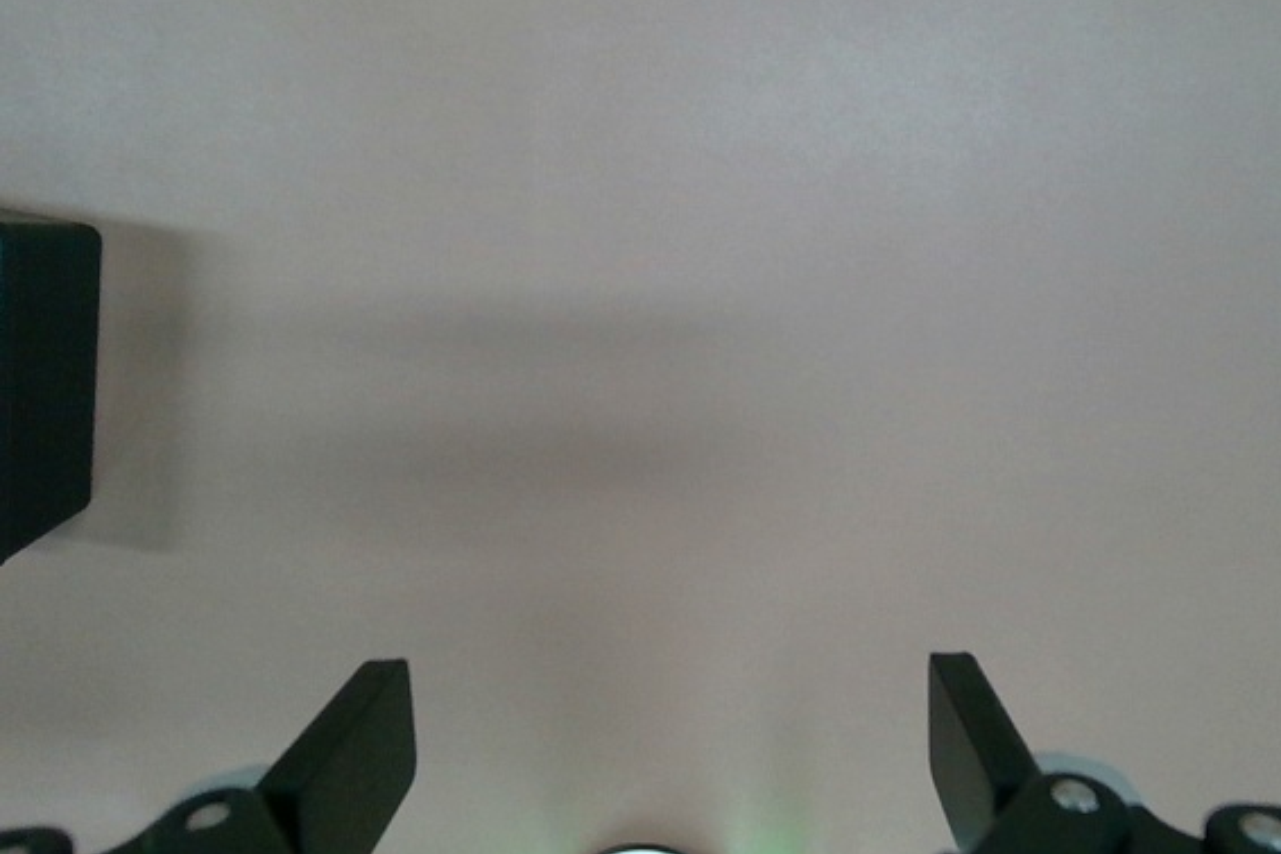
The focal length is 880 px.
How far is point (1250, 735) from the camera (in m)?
0.69
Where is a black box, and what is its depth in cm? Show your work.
Position in the image: (48, 257)
Edges: (50, 220), (50, 528)
Size in pixels = 528 - 220 = 308 px
Actual size: about 21.8 cm
Depth = focal length * actual size / size in pixels = 880 * 21.8 / 308 = 62.3 cm
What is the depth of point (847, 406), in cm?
65.2
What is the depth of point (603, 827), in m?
0.72
